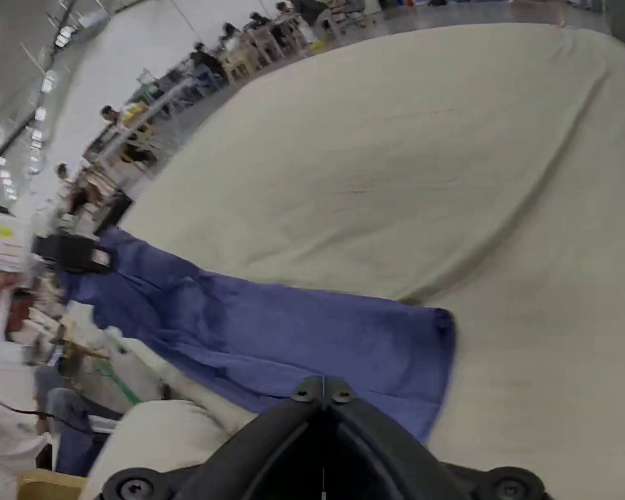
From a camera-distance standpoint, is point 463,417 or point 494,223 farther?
point 494,223

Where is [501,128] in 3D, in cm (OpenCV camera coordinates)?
(31.7, -21.1, 35.7)

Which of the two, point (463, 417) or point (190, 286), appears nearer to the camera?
point (463, 417)

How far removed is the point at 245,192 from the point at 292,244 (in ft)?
0.778

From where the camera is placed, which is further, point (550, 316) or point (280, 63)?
point (280, 63)

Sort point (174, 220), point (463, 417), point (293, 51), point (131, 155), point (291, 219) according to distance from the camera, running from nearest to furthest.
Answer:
point (463, 417) < point (291, 219) < point (174, 220) < point (131, 155) < point (293, 51)

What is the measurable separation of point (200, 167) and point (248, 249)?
540 mm

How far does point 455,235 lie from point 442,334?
0.403 ft

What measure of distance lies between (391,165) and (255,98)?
38.43 inches

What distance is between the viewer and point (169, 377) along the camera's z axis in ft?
1.161

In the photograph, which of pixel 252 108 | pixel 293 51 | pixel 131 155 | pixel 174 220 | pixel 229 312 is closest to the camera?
pixel 229 312

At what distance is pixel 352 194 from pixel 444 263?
18.7 centimetres

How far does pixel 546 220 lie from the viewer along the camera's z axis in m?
0.242

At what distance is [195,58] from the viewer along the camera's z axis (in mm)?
4527

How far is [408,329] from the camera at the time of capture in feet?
0.819

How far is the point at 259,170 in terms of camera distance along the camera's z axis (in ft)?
2.001

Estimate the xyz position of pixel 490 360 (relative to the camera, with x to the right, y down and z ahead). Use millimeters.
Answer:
(165, 102, 202)

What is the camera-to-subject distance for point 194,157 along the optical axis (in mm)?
955

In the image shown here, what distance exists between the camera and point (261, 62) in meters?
4.730

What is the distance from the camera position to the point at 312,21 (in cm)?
347.0

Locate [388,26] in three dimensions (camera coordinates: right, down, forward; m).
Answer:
(1.179, -3.625, 3.314)

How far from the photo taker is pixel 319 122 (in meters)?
0.630
